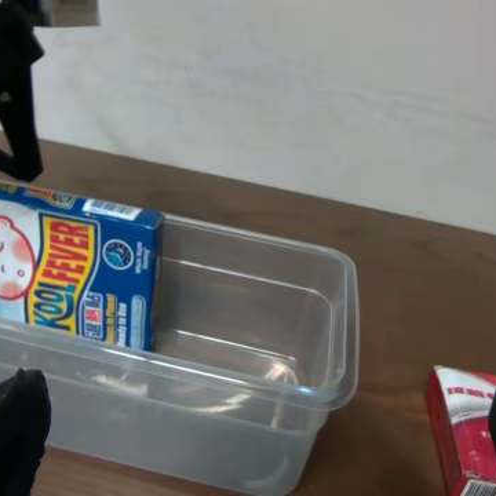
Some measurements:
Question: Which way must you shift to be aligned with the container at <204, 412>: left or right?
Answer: left

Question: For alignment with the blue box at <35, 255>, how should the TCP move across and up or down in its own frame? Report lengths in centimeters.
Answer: left 15.2 centimeters; down 5.3 centimeters

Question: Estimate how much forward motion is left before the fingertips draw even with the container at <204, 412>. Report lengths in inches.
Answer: approx. 3.6 inches

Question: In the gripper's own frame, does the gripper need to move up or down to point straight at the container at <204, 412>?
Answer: down

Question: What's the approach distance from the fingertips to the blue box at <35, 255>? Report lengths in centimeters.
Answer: approx. 18.5 centimeters

